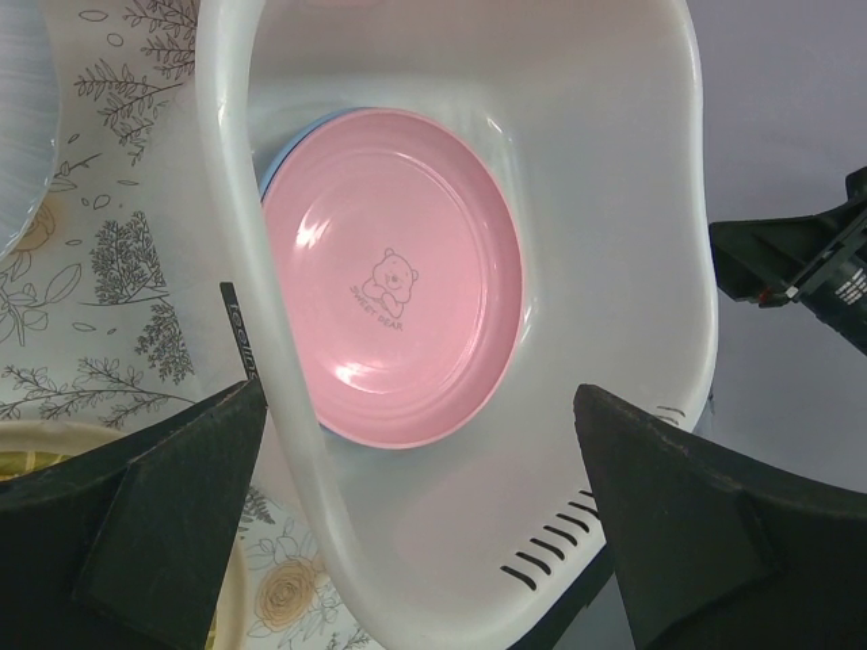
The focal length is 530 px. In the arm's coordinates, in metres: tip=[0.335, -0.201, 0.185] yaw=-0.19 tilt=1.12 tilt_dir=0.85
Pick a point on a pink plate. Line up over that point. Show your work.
Pink plate: pixel (393, 236)
Where the gripper would land: (185, 367)
Offset right in the picture ≈ 0.118 m
Offset up in the picture ≈ 0.078 m
Picture right, in the arm's axes = (cos(yaw), sin(yaw)) = (cos(-0.19), sin(-0.19)) = (0.982, -0.189)
Picture up, in the arm's axes = (-sin(yaw), cos(yaw)) = (0.189, 0.982)
Move = offset right · picture right + offset up · picture up = 0.118 · (0.982, -0.189) + 0.078 · (0.189, 0.982) = (0.131, 0.054) m
Goal = tip + move = (0.335, -0.201) + (0.131, 0.054) = (0.466, -0.147) m
Distance to move = √(0.131² + 0.054²) = 0.142 m
Already lined up (within 0.02 m)? 0.142 ≥ 0.02, so no
